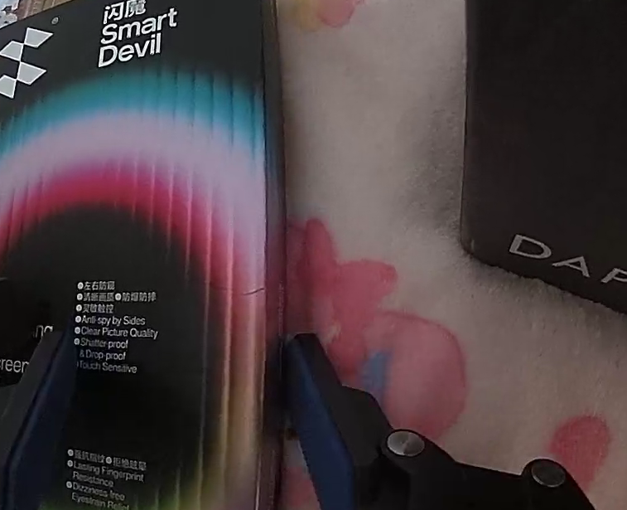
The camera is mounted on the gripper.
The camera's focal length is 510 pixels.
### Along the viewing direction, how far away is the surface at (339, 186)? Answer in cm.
13.7 cm.

